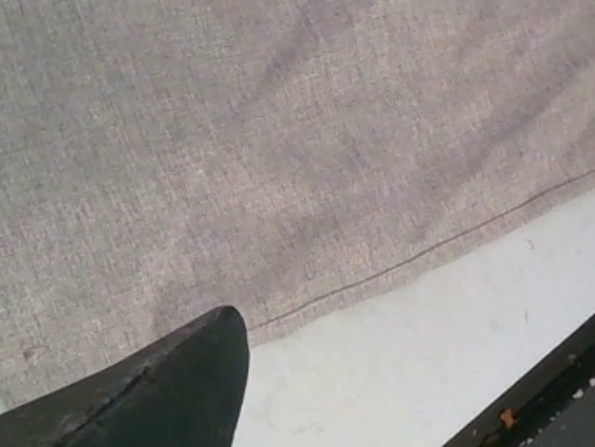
> Estimate the distance between the camera and the point at x=111, y=332.
a: 20 in b: 12 in c: 32 in
b
> The point at x=373, y=235 is how far from the camera?
a: 7 in b: 14 in
b
> Q: distance between the point at x=373, y=235 and the point at x=49, y=204?
a: 9 in b: 5 in c: 16 in
b
> how far between the point at x=165, y=104 and the point at x=179, y=270
In inches, please.
3 in
> does the camera sit more than 17 in from the point at x=179, y=270
a: Yes b: No
b
> distance camera the point at x=196, y=219
a: 21 in b: 8 in c: 13 in d: 5 in
c
> Is the point at x=165, y=104 less than 7 in away from where the picture was taken?
a: No b: Yes
a
